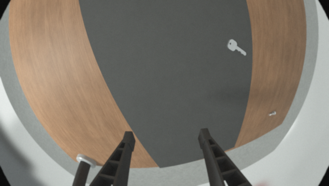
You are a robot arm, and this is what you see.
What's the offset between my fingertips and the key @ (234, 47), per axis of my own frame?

12.7 centimeters right, then 8.9 centimeters up, then 10.5 centimeters forward

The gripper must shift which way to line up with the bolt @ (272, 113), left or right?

right

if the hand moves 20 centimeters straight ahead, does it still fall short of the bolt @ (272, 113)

no

